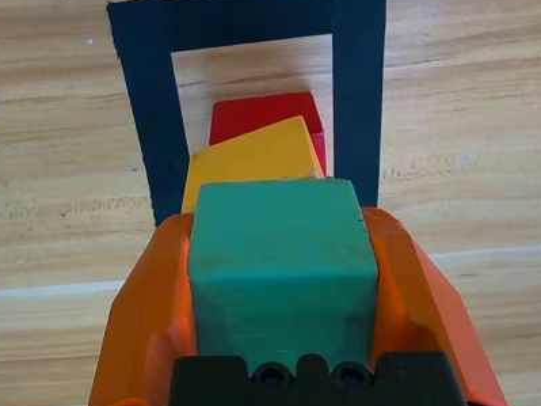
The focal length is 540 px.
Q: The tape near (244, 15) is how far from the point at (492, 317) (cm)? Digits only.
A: 20.1
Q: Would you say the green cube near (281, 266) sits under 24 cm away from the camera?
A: Yes
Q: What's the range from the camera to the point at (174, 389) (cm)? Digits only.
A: 7.3
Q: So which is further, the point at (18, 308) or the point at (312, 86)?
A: point at (18, 308)
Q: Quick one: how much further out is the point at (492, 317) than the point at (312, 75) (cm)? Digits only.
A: 7.4
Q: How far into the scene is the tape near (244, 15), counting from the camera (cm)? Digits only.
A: 19.8
